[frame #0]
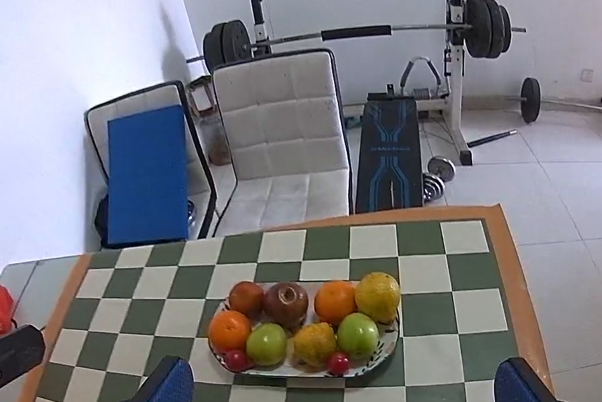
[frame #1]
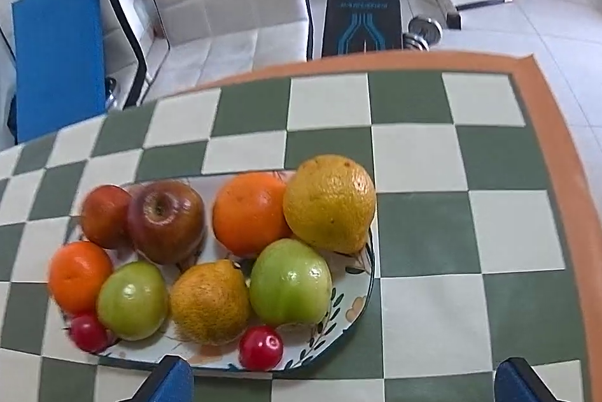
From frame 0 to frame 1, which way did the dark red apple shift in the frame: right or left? left
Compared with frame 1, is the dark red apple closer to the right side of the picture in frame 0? yes
